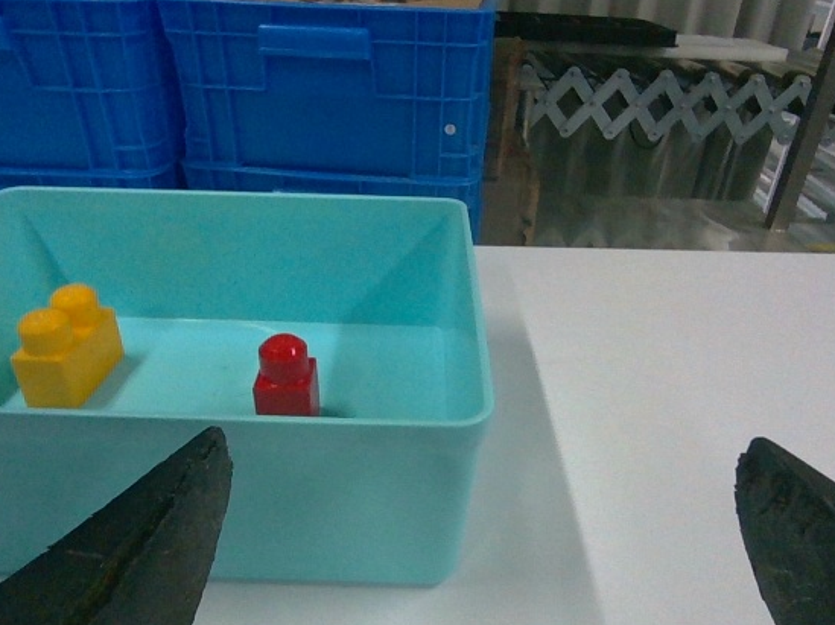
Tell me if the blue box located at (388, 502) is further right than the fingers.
no
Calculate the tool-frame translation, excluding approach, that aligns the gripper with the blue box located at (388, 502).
left by 23 millimetres, then down by 103 millimetres
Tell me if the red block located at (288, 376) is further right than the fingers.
no
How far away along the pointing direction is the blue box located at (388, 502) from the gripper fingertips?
87 millimetres
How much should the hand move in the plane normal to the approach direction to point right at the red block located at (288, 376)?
left by 82 millimetres, then down by 114 millimetres
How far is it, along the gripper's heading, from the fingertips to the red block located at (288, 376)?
183 millimetres
